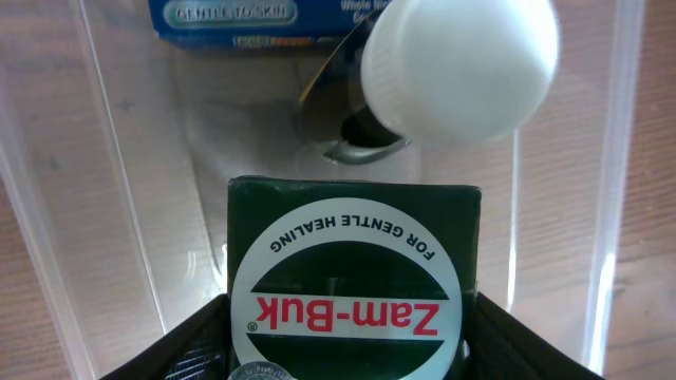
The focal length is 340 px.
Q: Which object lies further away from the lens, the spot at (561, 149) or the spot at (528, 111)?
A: the spot at (561, 149)
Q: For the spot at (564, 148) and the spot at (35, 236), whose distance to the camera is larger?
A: the spot at (564, 148)
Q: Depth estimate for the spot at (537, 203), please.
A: roughly 20.0 cm
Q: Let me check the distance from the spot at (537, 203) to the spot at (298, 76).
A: roughly 15.3 cm
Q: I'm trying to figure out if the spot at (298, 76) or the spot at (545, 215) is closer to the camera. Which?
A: the spot at (298, 76)
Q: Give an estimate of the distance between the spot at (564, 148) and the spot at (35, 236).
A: roughly 27.1 cm
